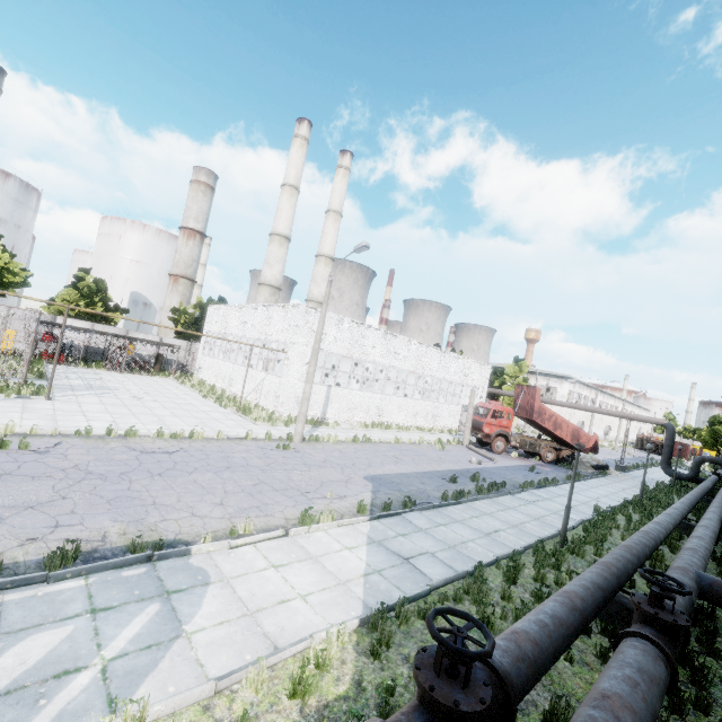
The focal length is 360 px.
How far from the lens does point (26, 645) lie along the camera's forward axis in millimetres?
4547

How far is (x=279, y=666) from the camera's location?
5000 millimetres

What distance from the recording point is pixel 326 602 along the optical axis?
6531mm

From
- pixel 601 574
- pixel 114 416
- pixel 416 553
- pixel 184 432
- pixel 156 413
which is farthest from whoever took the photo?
pixel 156 413

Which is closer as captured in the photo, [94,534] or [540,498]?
[94,534]

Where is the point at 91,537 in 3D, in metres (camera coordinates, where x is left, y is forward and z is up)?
(5.16, 6.92, -3.38)

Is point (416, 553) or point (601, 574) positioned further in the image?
point (416, 553)

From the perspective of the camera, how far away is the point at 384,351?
29.9 meters

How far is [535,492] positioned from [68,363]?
35385 mm

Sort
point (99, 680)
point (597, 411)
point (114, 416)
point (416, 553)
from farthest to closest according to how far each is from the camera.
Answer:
point (597, 411) > point (114, 416) > point (416, 553) > point (99, 680)

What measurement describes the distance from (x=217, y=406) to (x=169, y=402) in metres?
2.91

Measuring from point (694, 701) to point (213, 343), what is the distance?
39623 mm

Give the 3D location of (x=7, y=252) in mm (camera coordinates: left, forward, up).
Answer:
(35024, 35750, 10781)

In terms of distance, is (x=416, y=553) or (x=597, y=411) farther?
(x=597, y=411)

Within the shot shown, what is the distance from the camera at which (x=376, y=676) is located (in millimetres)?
5160

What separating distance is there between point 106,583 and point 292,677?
3622 millimetres

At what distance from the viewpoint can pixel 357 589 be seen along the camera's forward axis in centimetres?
712

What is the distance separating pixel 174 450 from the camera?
13.2m

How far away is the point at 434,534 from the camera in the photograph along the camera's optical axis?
416 inches

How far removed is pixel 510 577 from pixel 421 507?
4003 millimetres

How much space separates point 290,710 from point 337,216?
50.1 m

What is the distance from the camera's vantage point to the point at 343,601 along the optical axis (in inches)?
262

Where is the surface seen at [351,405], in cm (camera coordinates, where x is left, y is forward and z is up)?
(75, 2817, -348)
